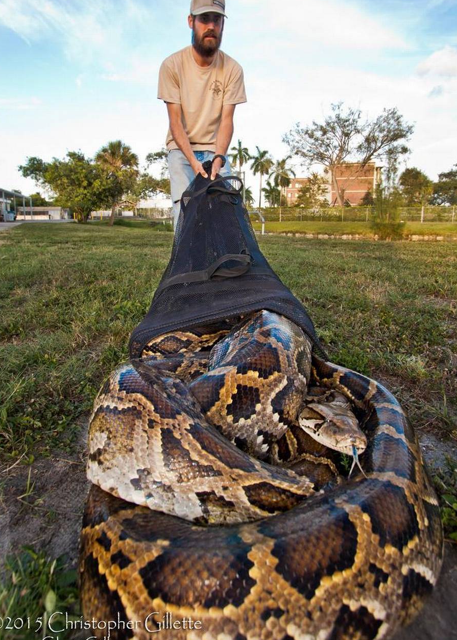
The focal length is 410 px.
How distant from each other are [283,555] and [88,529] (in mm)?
986

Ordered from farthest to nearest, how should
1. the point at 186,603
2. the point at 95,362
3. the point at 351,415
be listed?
the point at 95,362, the point at 351,415, the point at 186,603

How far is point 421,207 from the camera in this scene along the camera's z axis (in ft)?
117

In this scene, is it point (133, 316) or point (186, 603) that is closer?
point (186, 603)

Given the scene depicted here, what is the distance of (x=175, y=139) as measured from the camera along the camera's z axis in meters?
5.25

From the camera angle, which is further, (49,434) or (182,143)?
(182,143)

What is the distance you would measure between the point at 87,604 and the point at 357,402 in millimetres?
2111

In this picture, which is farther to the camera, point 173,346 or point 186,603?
point 173,346

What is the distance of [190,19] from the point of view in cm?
500

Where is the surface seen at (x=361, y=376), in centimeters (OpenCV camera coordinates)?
(107, 45, 329)

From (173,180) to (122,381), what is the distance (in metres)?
3.64

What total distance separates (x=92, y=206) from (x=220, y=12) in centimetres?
4962

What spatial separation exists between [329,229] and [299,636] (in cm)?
3258

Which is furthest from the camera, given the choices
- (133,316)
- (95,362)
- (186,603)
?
(133,316)

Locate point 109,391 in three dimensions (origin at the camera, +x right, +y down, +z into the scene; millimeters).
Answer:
(-775, 469, 2674)

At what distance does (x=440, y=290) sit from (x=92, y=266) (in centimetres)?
799

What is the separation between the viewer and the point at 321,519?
1.82 metres

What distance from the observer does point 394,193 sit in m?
25.1

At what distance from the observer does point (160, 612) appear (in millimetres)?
1592

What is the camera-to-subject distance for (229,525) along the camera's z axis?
2113 millimetres

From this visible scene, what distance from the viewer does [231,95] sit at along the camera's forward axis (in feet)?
18.0

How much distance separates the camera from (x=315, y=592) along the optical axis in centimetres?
162

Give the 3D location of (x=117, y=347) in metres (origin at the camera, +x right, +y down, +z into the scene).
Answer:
(-1.32, 0.32, 4.88)
